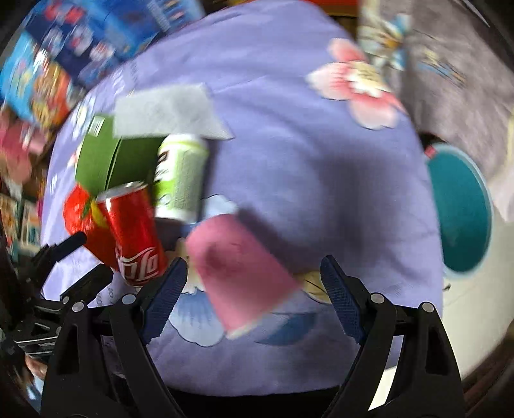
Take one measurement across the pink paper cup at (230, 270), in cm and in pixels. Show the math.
Physical size ~ 5.6 cm
Edge pixels: (205, 291), (263, 245)
Size in the image = sqrt((263 - 205)**2 + (291 - 245)**2) = 74 px
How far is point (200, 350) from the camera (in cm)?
16.9
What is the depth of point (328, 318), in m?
0.153
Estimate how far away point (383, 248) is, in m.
0.153
